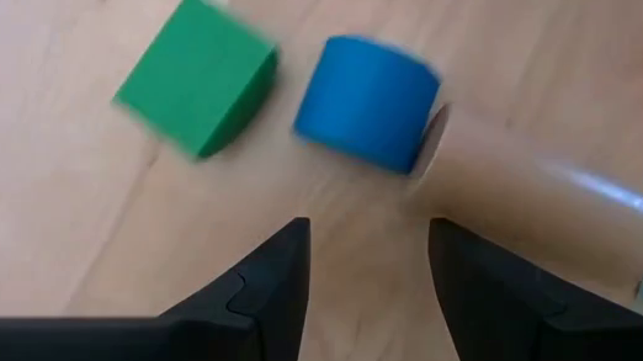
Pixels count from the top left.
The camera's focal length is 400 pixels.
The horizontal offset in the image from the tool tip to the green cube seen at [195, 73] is 45 mm left.
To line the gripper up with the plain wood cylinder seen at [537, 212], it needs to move 39 mm right.
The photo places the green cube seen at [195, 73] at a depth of 103 mm.
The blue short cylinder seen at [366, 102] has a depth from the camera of 102 mm.
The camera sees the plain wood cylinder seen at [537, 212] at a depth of 94 mm.
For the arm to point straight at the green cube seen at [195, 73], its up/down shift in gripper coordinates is 44 mm up.
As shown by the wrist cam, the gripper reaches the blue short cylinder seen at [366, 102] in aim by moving up.
